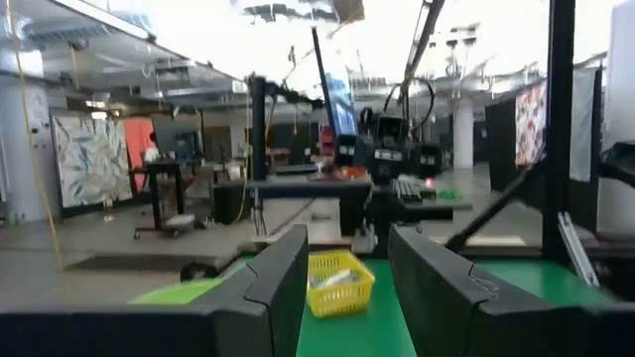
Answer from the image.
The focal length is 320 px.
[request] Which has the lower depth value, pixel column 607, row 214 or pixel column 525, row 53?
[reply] Pixel column 607, row 214 is the nearer one.
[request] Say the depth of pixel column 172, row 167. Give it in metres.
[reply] That's 4.24 meters.
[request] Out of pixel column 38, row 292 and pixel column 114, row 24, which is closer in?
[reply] That's pixel column 38, row 292.
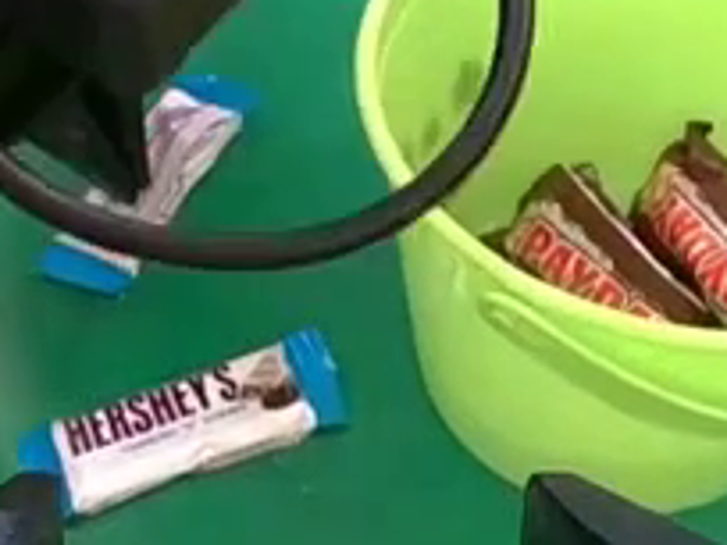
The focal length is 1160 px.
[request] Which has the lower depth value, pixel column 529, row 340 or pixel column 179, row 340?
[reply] Pixel column 529, row 340 is the nearer one.
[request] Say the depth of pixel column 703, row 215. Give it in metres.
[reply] That's 0.33 meters.
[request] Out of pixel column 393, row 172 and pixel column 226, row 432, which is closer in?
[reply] That's pixel column 393, row 172.
